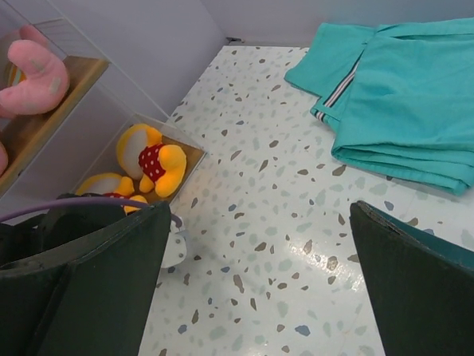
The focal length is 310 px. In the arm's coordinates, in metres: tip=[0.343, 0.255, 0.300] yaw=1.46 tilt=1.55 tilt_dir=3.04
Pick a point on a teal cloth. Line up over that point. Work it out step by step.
Teal cloth: pixel (420, 116)
Going straight down, the gripper lands at: (377, 326)
Offset right in the picture ≈ 0.115 m
Offset up in the picture ≈ 0.226 m
Picture right, in the arm's axes = (cos(yaw), sin(yaw)) = (cos(1.46), sin(1.46)) = (0.111, 0.994)
Picture up, in the arm's axes = (-sin(yaw), cos(yaw)) = (-0.994, 0.111)
Move = offset right · picture right + offset up · picture up = 0.115 · (0.111, 0.994) + 0.226 · (-0.994, 0.111) = (-0.212, 0.139) m
New position = tip + move = (0.343, 0.255) + (-0.212, 0.139) = (0.131, 0.394) m
Distance to move = √((-0.212)² + 0.139²) = 0.254 m
Already lined up (within 0.02 m)? 0.254 ≥ 0.02, so no
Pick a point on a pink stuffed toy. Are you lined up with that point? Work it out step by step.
Pink stuffed toy: pixel (34, 81)
Going straight down, the gripper lands at: (377, 326)
Offset right in the picture ≈ -0.320 m
Offset up in the picture ≈ 0.264 m
Picture right, in the arm's axes = (cos(yaw), sin(yaw)) = (cos(1.46), sin(1.46)) = (0.111, 0.994)
Picture up, in the arm's axes = (-sin(yaw), cos(yaw)) = (-0.994, 0.111)
Move = offset right · picture right + offset up · picture up = -0.320 · (0.111, 0.994) + 0.264 · (-0.994, 0.111) = (-0.298, -0.289) m
New position = tip + move = (0.343, 0.255) + (-0.298, -0.289) = (0.045, -0.034) m
Distance to move = √((-0.298)² + (-0.289)²) = 0.415 m
Lined up (within 0.02 m)? 0.415 ≥ 0.02, so no
